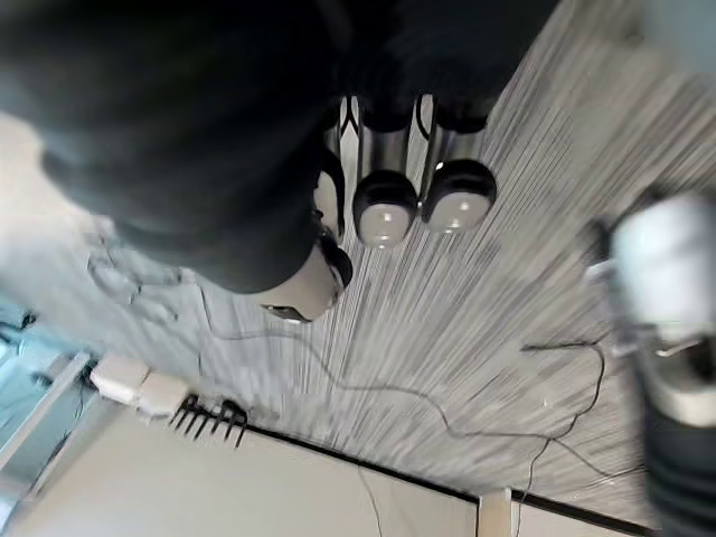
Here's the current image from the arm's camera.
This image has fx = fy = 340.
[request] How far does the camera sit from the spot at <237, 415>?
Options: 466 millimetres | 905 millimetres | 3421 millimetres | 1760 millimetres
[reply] 1760 millimetres
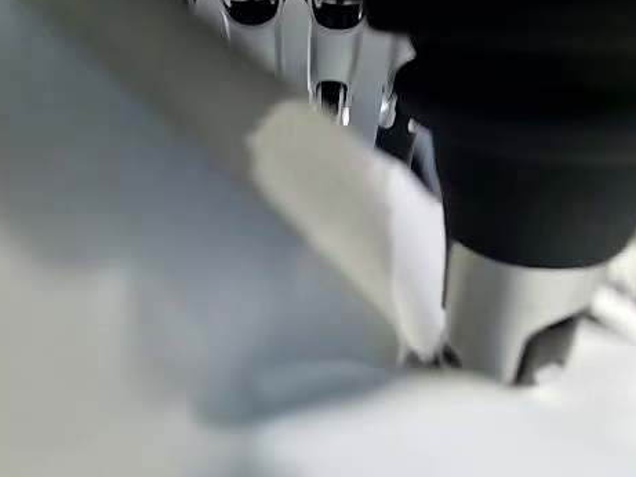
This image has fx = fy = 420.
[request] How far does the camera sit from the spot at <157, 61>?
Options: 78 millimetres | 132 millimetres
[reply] 132 millimetres
